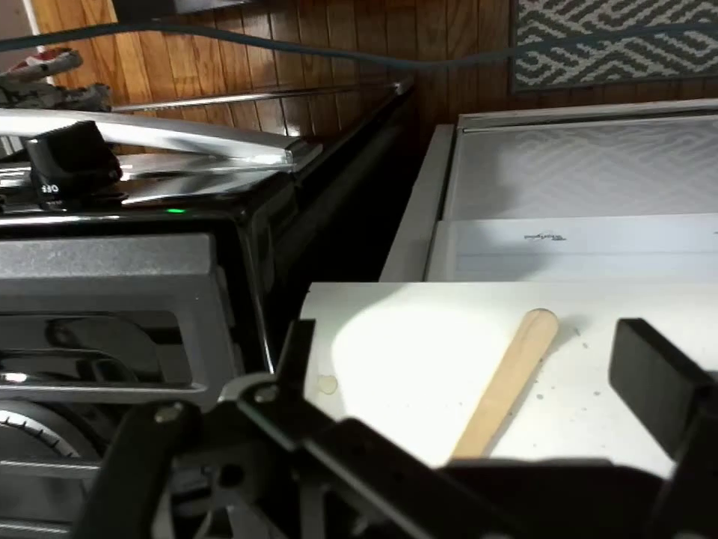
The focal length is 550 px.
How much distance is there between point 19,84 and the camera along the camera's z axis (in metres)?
0.610

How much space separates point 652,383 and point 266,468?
97 mm

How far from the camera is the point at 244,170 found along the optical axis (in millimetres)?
368

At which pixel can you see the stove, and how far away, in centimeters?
(46, 257), 24.8 centimeters

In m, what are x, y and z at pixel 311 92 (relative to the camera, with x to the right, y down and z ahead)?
(-0.097, -0.362, 1.127)

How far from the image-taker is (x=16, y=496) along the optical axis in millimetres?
363

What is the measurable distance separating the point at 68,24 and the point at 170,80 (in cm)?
26.0

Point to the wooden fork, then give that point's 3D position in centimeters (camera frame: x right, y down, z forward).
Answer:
(506,385), at (7.1, 5.6, 26.2)

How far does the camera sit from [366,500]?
0.081 meters

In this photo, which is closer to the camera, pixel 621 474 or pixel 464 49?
pixel 621 474

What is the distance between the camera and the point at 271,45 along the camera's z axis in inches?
20.52

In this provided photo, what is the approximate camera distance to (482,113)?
0.993m

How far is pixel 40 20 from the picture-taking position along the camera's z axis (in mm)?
1231

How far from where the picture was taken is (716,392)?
0.114m

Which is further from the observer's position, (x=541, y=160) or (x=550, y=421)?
(x=541, y=160)

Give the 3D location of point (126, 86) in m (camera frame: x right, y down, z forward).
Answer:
(-0.517, -0.408, 1.234)

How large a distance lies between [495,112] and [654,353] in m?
0.918

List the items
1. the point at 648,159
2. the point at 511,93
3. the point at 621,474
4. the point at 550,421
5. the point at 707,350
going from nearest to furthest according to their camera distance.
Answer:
the point at 621,474
the point at 707,350
the point at 550,421
the point at 648,159
the point at 511,93

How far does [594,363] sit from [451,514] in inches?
7.94

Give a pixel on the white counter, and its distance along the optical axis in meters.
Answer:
[419, 345], 0.267 meters
